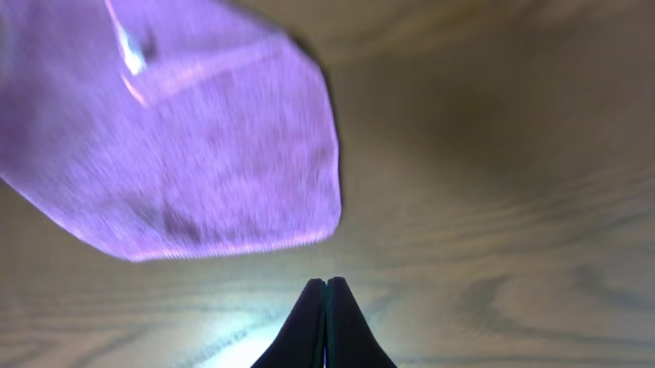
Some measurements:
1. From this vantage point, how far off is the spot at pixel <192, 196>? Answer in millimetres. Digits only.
256
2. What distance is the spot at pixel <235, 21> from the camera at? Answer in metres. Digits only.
0.269
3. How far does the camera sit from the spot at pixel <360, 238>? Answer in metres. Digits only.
0.243
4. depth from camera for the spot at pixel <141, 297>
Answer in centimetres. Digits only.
25.7
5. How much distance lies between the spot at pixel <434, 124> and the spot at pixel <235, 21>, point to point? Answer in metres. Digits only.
0.178
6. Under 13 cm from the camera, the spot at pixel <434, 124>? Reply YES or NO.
NO
